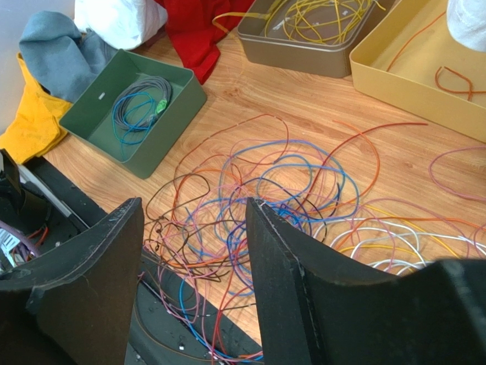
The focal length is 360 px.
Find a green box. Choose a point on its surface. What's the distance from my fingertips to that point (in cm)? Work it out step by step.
Where the fingertips would meet: at (192, 206), depth ≈ 14.9 cm
Green box: at (87, 120), depth ≈ 66.2 cm
Forward = object depth − fingertip depth = 66.2 − 14.9 = 51.3 cm
Right of the fingertips ≈ -19.9 cm
Down from the fingertips ≈ -10.1 cm
Straight-line distance = √(forward² + right² + down²) = √(51.3² + (-19.9)² + (-10.1)²) = 55.9 cm
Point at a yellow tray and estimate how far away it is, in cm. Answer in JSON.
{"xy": [482, 118], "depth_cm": 35.3}
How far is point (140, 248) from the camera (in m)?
0.14
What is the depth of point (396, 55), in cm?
47.4
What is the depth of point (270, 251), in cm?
9.7
